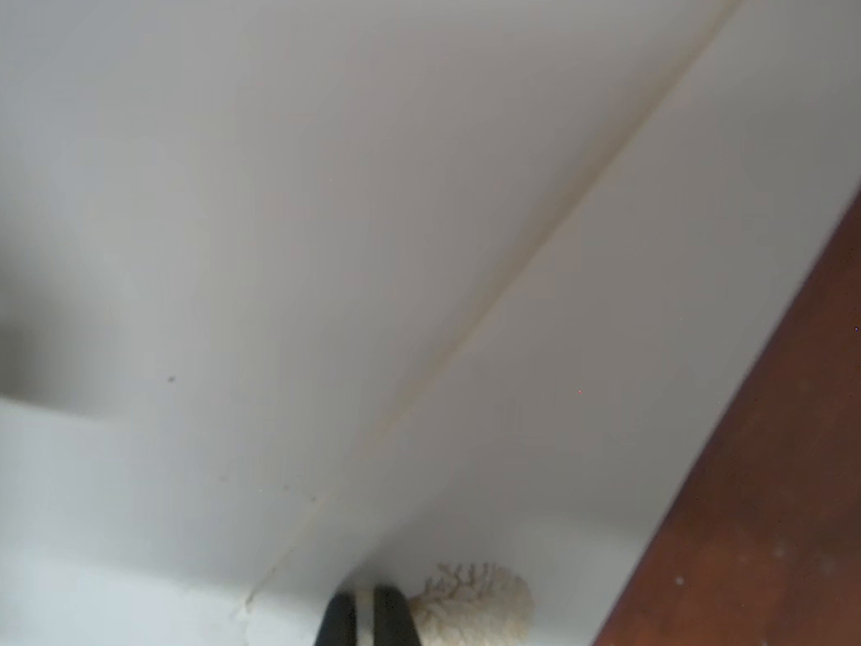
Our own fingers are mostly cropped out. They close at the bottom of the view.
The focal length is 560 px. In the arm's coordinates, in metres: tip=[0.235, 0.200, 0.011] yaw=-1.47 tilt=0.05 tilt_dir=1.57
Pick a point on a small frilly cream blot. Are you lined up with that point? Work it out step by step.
Small frilly cream blot: at (480, 610)
Going straight down, the gripper lands at: (357, 616)
Error right in the picture ~ 0.021 m
Error up in the picture ~ 0.004 m
Picture right, in the arm's axes = (cos(yaw), sin(yaw)) = (cos(-1.47), sin(-1.47)) = (0.101, -0.995)
Picture up, in the arm's axes = (-sin(yaw), cos(yaw)) = (0.995, 0.101)
Move = error right * picture right + error up * picture up = 0.021 * (0.101, -0.995) + 0.004 * (0.995, 0.101) = (0.006, -0.020) m
Target = tip + move = (0.235, 0.200) + (0.006, -0.020) = (0.241, 0.180) m
Length of the move = sqrt(0.006**2 + (-0.020)**2) = 0.021 m
Lined up (within 0.02 m)? 0.021 >= 0.02, so no
